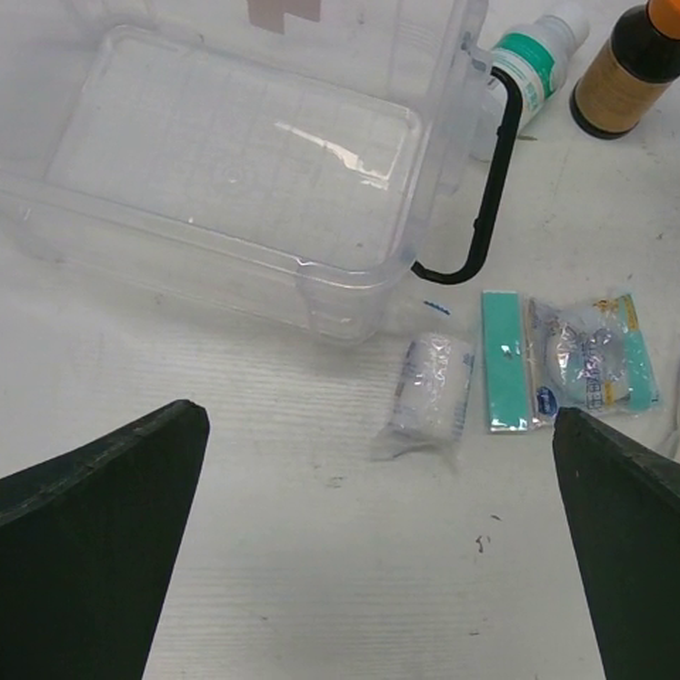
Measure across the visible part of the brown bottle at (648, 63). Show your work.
Real span ≈ 3.9 cm
Edges: (609, 38), (673, 79)
Span in pixels = sqrt((673 - 609)^2 + (79 - 38)^2) = 76 px
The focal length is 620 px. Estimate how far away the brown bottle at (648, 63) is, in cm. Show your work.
Distance = focal length * real span / span in pixels = 620 * 3.9 / 76 = 31.8 cm
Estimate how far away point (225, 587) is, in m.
0.306
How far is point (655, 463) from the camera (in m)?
0.102
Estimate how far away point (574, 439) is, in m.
0.131
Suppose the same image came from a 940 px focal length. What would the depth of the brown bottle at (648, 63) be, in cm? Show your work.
Distance = focal length * real span / span in pixels = 940 * 3.9 / 76 = 48.2 cm
